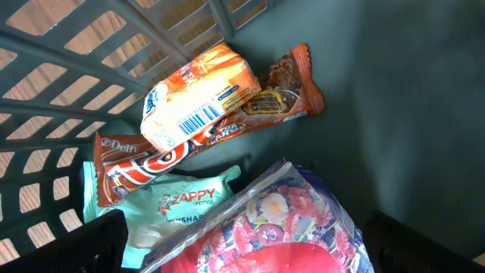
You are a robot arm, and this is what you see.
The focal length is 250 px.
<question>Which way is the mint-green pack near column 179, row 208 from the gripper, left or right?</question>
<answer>left</answer>
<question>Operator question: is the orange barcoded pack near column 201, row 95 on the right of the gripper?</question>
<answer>No</answer>
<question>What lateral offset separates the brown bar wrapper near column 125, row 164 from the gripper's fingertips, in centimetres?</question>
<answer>7.6 left</answer>
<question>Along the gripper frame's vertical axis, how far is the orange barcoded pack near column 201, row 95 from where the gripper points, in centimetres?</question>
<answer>2.9 up</answer>
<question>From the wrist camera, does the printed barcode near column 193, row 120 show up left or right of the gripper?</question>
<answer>left</answer>
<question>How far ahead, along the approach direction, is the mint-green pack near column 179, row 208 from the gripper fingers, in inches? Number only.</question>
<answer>2.4</answer>
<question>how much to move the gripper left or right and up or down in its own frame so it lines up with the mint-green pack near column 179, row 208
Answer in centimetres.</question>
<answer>4.4 left; 4.9 down</answer>
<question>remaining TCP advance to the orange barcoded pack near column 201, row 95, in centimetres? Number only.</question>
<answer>7.3</answer>
